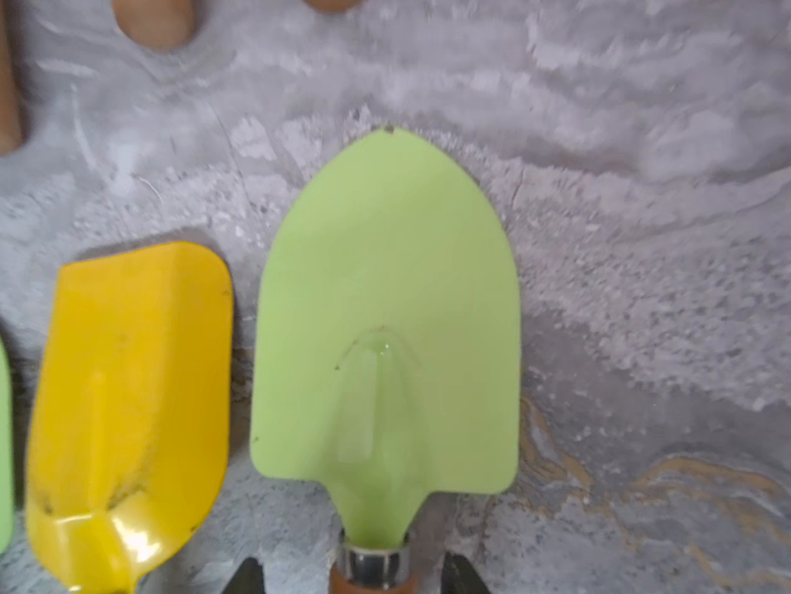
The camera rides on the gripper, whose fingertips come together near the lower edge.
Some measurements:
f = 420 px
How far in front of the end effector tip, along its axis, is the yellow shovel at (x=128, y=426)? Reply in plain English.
Along where the gripper points, the separation between its tips and the yellow shovel at (x=128, y=426) is 29 millimetres.
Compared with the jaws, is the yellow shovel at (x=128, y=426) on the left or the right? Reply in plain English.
With respect to the fingers, the yellow shovel at (x=128, y=426) is located on the left.
